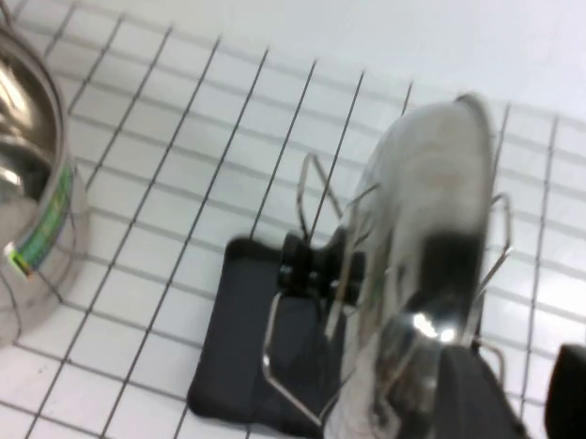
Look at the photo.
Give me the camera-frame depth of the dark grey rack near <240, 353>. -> I'd estimate 436 millimetres.
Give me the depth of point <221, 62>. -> I'd estimate 576 millimetres.
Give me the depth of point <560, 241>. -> I'd estimate 511 millimetres.
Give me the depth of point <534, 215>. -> I'd estimate 522 millimetres.
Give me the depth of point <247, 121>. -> I'd estimate 545 millimetres.
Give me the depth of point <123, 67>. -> I'd estimate 564 millimetres.
